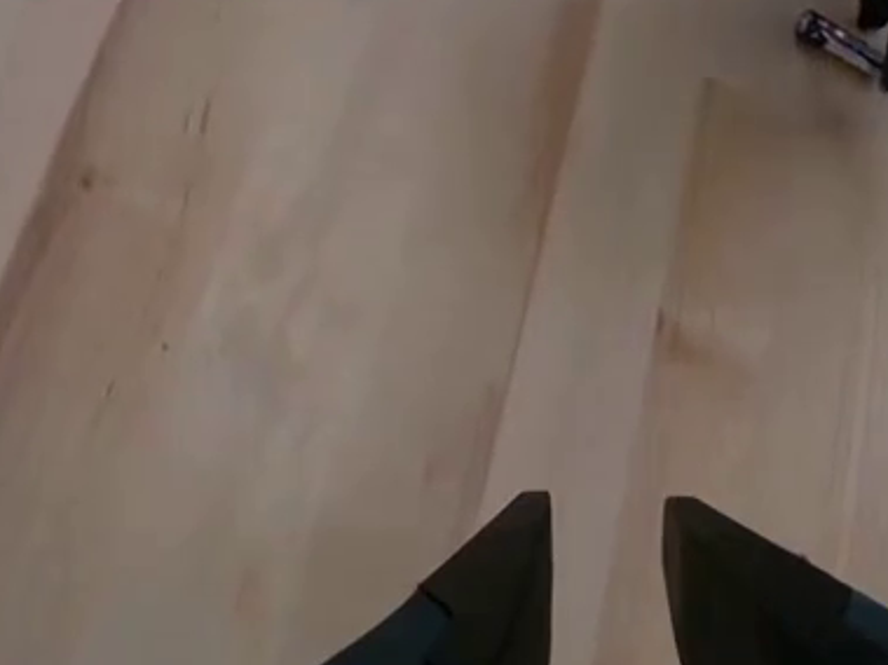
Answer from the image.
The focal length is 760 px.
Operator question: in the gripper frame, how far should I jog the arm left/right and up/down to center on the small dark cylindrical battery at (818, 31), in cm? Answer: right: 10.4 cm, up: 9.0 cm
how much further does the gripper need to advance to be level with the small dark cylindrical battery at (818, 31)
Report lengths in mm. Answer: 241 mm
